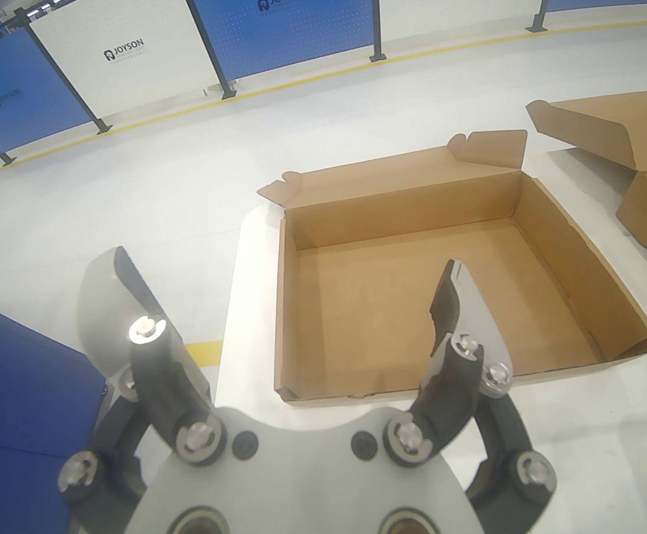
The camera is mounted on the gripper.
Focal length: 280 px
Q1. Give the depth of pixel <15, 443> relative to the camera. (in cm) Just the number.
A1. 75.5

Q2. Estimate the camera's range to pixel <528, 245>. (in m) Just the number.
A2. 0.359

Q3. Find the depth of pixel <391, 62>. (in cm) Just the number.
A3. 254.1

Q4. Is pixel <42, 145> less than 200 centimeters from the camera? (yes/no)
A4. no

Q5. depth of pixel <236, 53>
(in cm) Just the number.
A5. 248.3

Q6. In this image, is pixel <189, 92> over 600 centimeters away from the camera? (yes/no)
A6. no

